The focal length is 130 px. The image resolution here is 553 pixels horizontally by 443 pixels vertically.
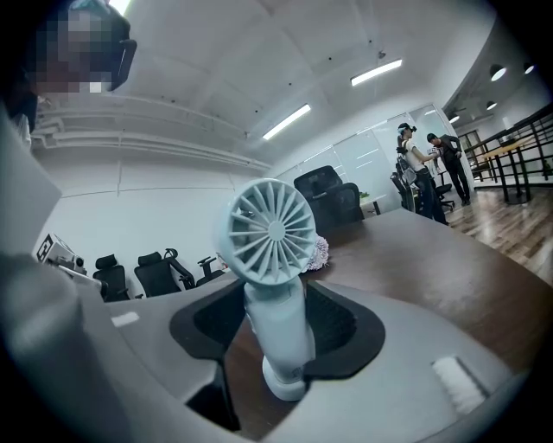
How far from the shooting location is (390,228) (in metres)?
0.39

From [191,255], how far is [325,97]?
4736 millimetres

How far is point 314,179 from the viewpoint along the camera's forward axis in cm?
80.6

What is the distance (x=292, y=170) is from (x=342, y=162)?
144.7cm

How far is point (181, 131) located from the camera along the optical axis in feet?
7.55

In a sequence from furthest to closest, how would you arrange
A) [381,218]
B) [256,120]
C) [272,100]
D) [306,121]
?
[306,121]
[256,120]
[272,100]
[381,218]

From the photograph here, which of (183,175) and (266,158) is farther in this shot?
(266,158)

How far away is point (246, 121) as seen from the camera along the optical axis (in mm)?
3056

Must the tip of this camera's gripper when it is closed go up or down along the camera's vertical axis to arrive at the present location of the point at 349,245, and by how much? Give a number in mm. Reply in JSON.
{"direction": "down", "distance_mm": 49}

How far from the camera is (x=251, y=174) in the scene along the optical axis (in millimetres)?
4025

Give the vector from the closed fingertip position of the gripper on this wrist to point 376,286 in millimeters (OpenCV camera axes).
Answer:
(172, 66, 66)

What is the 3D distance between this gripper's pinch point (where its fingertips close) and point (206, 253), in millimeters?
2583

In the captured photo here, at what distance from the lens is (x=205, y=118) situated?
92.67 inches

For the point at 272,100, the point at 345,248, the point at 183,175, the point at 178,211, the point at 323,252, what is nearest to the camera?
the point at 323,252

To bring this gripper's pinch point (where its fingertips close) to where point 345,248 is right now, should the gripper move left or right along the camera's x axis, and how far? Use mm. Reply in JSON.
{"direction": "right", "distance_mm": 235}

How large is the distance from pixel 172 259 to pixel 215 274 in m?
0.66

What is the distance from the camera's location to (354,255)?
0.32m

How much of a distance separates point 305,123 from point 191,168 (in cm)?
329.7

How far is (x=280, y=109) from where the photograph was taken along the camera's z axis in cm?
273.4

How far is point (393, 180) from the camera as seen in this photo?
2.15m

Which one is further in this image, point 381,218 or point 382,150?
point 382,150

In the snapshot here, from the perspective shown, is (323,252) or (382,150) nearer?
(323,252)

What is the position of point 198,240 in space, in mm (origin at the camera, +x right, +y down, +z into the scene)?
(-1455, 447, 2189)

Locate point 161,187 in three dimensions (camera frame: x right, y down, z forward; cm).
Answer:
(-208.7, -51.3, 188.0)

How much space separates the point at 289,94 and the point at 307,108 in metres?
0.77

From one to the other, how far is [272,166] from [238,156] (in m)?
1.49

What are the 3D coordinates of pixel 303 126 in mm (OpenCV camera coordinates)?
(781, -2627, 3402)
